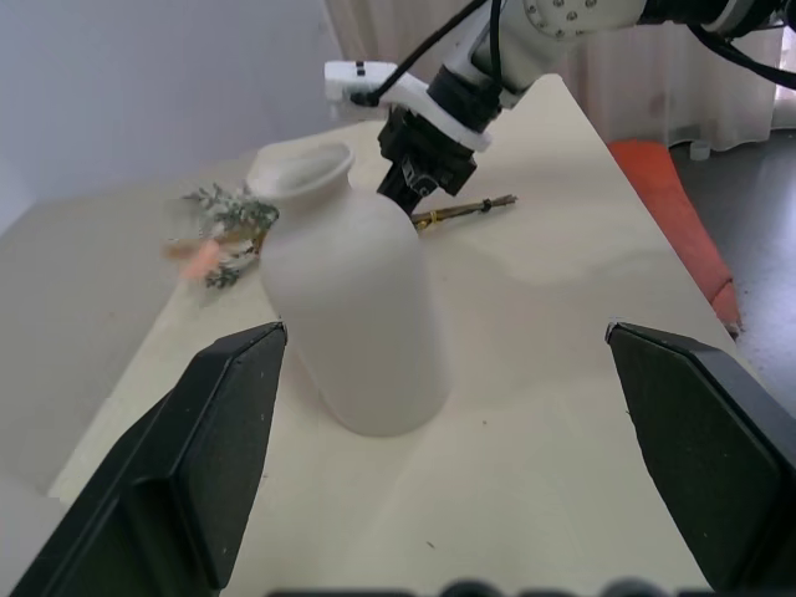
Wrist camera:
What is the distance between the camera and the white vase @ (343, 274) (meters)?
About 0.199 meters.

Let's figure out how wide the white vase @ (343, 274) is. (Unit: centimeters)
About 6.8 centimeters.

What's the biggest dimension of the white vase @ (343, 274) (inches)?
About 5.7 inches.

